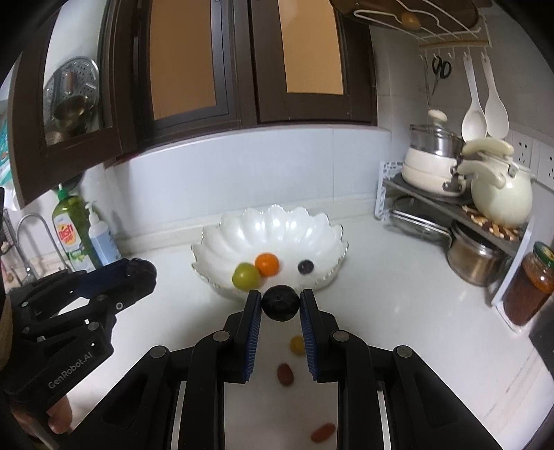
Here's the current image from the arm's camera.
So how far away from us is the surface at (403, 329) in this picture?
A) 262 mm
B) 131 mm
A)

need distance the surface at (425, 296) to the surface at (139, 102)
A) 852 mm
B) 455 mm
A)

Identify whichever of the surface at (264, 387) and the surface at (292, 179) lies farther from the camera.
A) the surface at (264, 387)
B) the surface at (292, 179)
B)

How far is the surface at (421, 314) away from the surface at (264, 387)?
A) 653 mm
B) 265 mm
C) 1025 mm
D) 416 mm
B)

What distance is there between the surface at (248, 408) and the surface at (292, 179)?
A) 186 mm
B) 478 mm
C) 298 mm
B)

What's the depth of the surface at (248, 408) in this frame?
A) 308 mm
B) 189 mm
B)

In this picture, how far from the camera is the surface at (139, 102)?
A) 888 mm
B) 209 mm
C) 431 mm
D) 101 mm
C)

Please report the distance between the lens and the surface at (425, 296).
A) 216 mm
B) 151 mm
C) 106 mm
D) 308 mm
D)

